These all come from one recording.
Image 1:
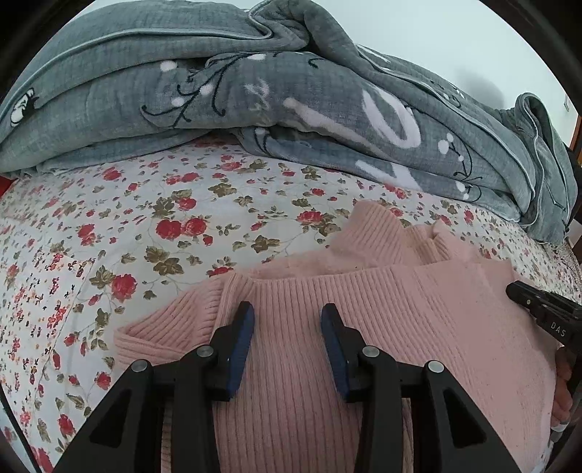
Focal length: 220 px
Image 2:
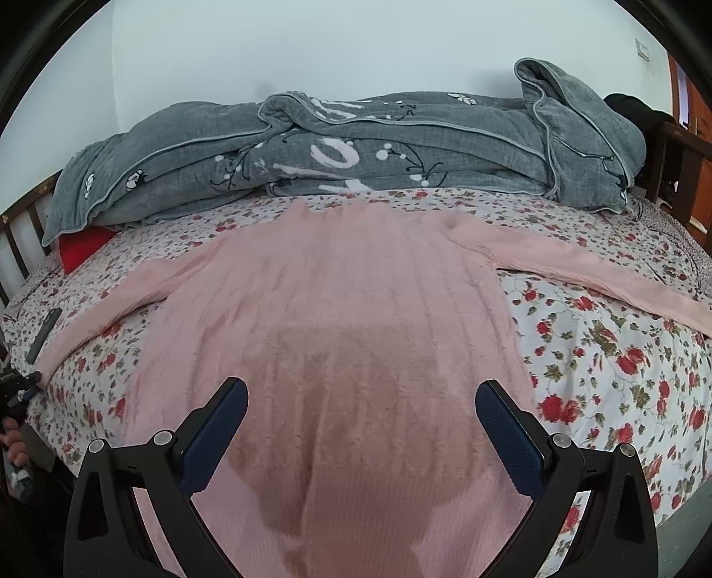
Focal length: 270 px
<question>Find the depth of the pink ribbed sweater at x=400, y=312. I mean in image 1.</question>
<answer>~12 centimeters</answer>
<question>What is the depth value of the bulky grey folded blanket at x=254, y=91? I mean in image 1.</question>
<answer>~18 centimeters</answer>
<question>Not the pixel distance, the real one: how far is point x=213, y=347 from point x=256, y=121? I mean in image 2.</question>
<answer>~56 centimeters</answer>
